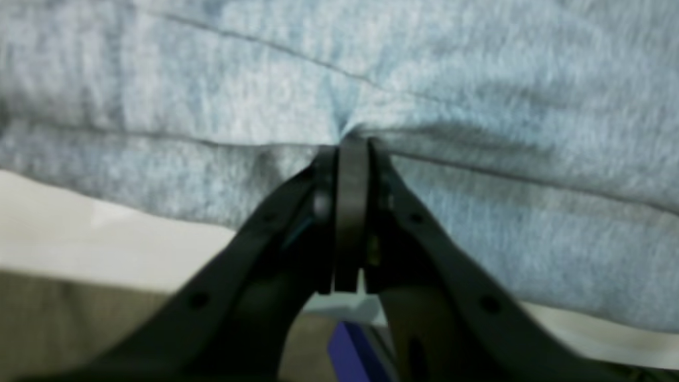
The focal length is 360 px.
Which object lies further away from the lens, the spot at pixel (x=188, y=351) or the T-shirt @ (x=384, y=39)? Answer: T-shirt @ (x=384, y=39)
what's the real distance the spot at pixel (x=296, y=50) to the T-shirt @ (x=384, y=39)
Answer in centimeters. A rough figure will do. Answer: 3
Estimate the distance that separates the spot at pixel (x=392, y=74) and the spot at pixel (x=305, y=101). Answer in centimeters. A rough figure will do. Answer: 3
So is the spot at pixel (x=200, y=36) further from the camera than 30 cm, would you say? Reply YES or NO. Answer: NO
What's the depth to the spot at pixel (x=200, y=80)? Answer in centimeters. A rough figure will do. Answer: 12
Is the spot at pixel (x=305, y=101) more distant from the camera than 6 cm? Reply YES or NO. Answer: YES
Estimate depth: the spot at pixel (x=475, y=42). Answer in centimeters. A rough figure will do. Answer: 13
